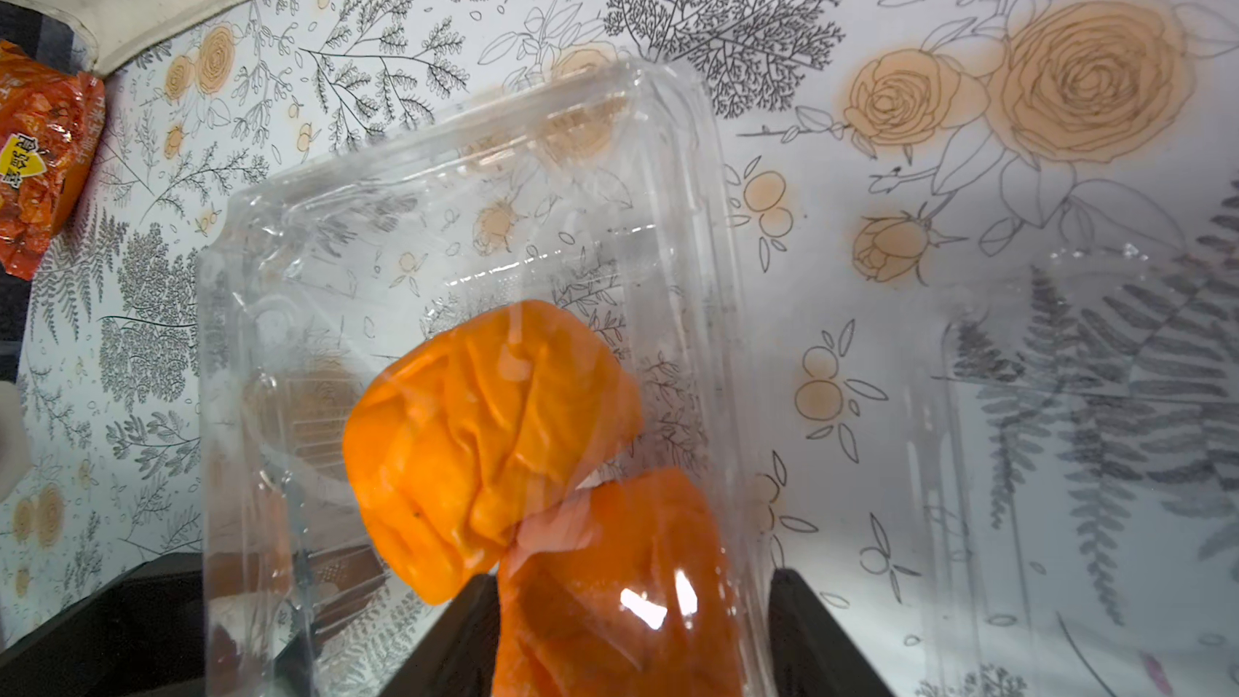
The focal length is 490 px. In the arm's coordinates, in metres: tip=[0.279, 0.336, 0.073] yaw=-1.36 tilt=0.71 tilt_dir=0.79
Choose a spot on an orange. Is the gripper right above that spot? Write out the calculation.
Orange: pixel (491, 419)
Where the gripper would land: (649, 581)
Error right in the picture ~ -0.040 m
Error up in the picture ~ 0.030 m
Picture right, in the arm's axes = (cos(yaw), sin(yaw)) = (cos(-1.36), sin(-1.36)) = (0.209, -0.978)
Picture up, in the arm's axes = (-sin(yaw), cos(yaw)) = (0.978, 0.209)
Move = error right * picture right + error up * picture up = -0.040 * (0.209, -0.978) + 0.030 * (0.978, 0.209) = (0.021, 0.045) m
New position = tip + move = (0.279, 0.336) + (0.021, 0.045) = (0.300, 0.381) m
Distance to move = sqrt(0.021**2 + 0.045**2) = 0.050 m
Lined up (within 0.02 m)? 0.050 >= 0.02, so no
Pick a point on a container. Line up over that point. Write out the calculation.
Container: pixel (555, 197)
Where the gripper would land: (649, 581)
Error right in the picture ~ -0.061 m
Error up in the picture ~ 0.104 m
Picture right, in the arm's axes = (cos(yaw), sin(yaw)) = (cos(-1.36), sin(-1.36)) = (0.209, -0.978)
Picture up, in the arm's axes = (-sin(yaw), cos(yaw)) = (0.978, 0.209)
Move = error right * picture right + error up * picture up = -0.061 * (0.209, -0.978) + 0.104 * (0.978, 0.209) = (0.089, 0.081) m
New position = tip + move = (0.279, 0.336) + (0.089, 0.081) = (0.368, 0.417) m
Distance to move = sqrt(0.089**2 + 0.081**2) = 0.120 m
Lined up to begin with (within 0.02 m)? 0.120 >= 0.02, so no
